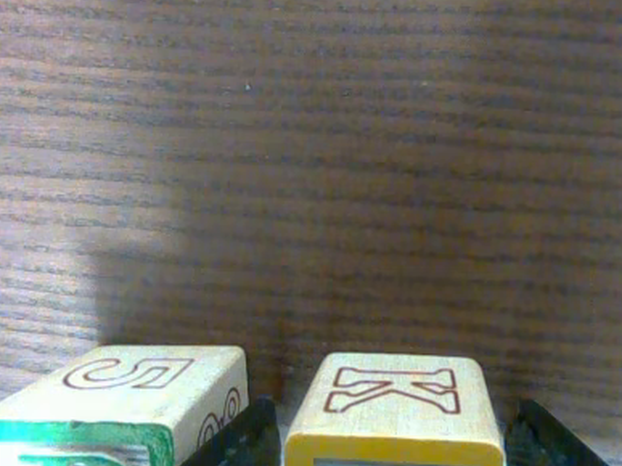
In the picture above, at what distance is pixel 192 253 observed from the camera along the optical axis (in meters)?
0.102

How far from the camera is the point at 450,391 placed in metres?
0.080

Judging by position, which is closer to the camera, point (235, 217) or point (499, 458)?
point (499, 458)

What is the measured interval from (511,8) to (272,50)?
0.042 m

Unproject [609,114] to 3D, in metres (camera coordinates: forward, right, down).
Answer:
(0.083, 0.051, -0.020)

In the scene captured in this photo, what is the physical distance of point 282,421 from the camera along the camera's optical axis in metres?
0.103

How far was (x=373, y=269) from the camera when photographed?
0.313ft

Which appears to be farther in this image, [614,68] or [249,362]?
[249,362]

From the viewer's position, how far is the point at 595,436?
91mm

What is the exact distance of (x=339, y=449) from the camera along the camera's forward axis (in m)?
0.069

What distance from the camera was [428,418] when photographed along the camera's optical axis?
0.237 feet

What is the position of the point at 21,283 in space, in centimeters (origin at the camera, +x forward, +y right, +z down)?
(11.0, -5.6, 1.0)

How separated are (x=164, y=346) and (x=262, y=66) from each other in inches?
2.20

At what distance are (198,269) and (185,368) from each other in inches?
0.75

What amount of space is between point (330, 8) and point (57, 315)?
78mm

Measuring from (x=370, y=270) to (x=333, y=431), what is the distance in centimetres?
3.3

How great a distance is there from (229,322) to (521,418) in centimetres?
5.6

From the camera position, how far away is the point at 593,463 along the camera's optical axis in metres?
0.064

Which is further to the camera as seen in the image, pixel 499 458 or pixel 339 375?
pixel 339 375

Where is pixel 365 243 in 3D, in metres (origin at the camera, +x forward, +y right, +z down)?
(0.095, 0.010, 0.002)

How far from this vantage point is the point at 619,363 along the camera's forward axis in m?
0.088
